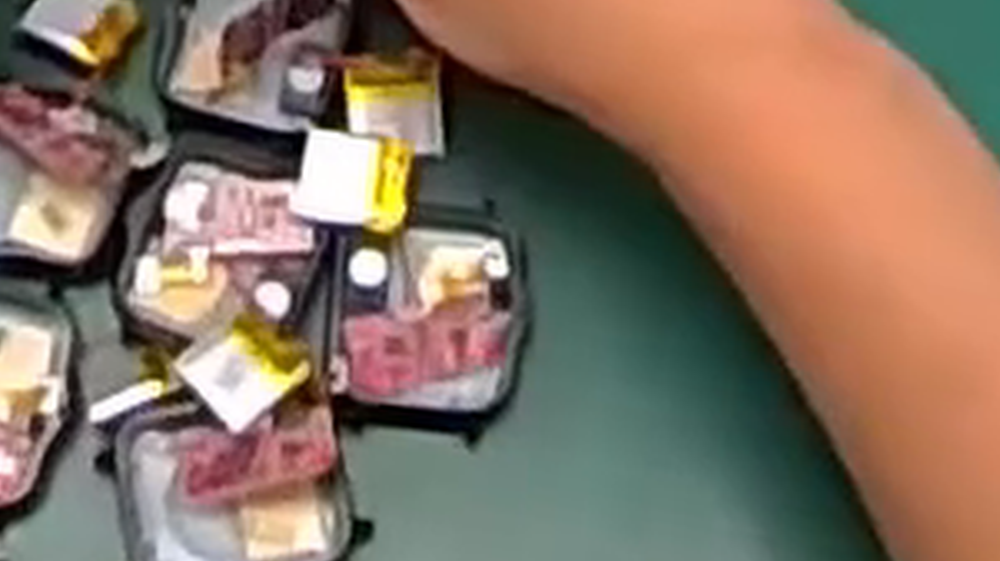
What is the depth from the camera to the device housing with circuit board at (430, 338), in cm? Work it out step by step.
Opposite edges: (427, 207), (427, 428)
Actual span across the view ≈ 4.4 cm
Apparent span = 428 − 207 = 221 px
Focal length ≈ 2460 px
Depth = focal length × actual span ÷ apparent span = 2460 × 4.4 ÷ 221 = 49.0 cm
